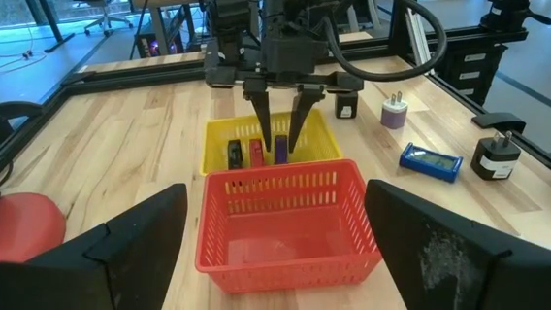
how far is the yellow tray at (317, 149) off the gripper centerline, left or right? 75 mm right, roughly.
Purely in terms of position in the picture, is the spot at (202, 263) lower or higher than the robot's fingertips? The spot at (202, 263) is lower in the picture.
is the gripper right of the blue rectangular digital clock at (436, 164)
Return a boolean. false
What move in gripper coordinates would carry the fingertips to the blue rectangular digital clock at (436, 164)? Go 209 mm right, 101 mm down and 243 mm forward.
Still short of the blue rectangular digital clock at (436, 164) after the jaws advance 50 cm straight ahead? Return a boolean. false
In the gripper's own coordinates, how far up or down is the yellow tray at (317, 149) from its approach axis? In the gripper's frame, the vertical correction needed to align with the yellow tray at (317, 149) is 97 mm down.
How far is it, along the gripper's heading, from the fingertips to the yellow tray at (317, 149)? 282 mm forward.
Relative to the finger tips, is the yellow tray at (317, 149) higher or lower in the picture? In the picture, the yellow tray at (317, 149) appears higher than the finger tips.
